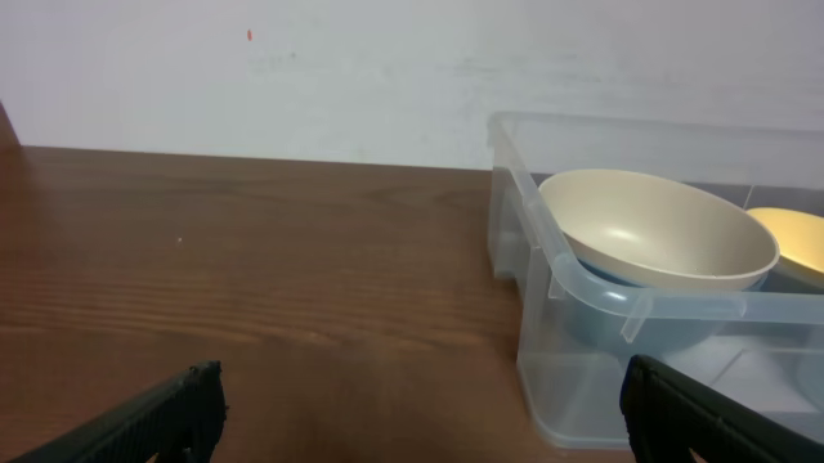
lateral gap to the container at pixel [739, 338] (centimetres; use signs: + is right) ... +15.0
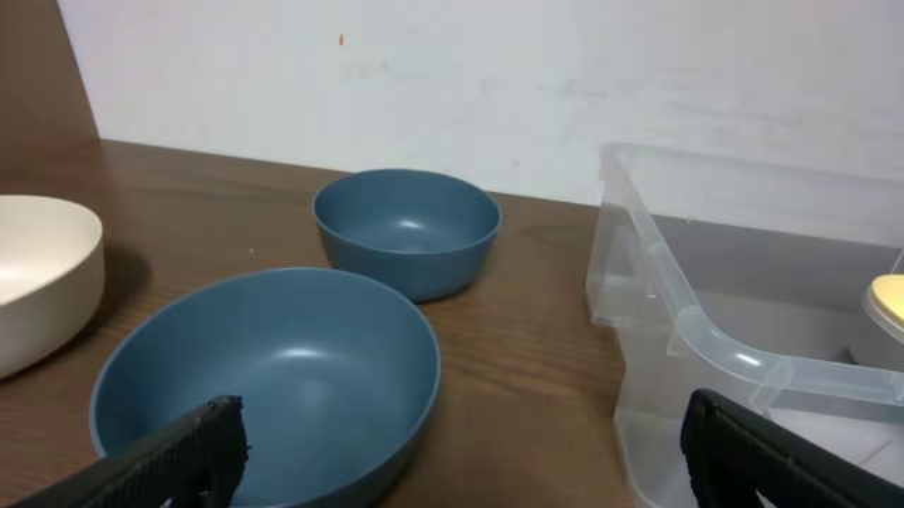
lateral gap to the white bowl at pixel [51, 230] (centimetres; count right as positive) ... -30.9
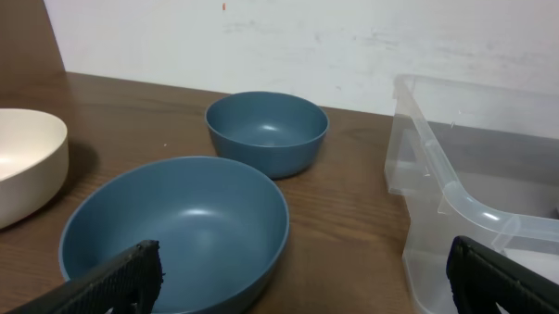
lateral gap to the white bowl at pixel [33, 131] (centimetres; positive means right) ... -30.8
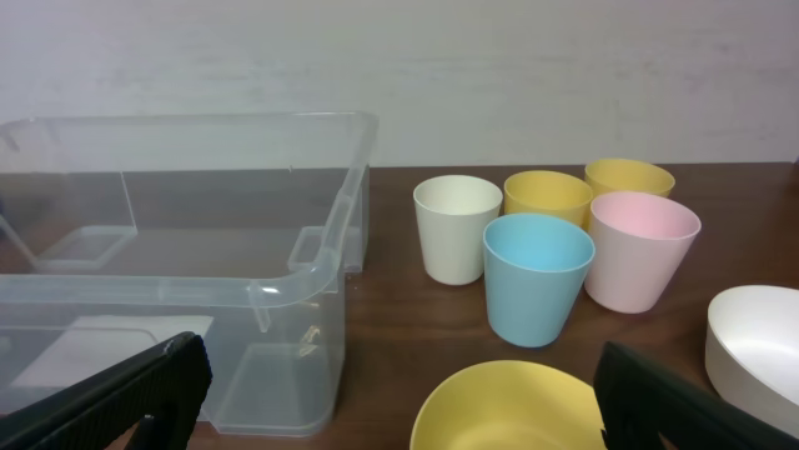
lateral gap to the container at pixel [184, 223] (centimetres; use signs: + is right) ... -24.5
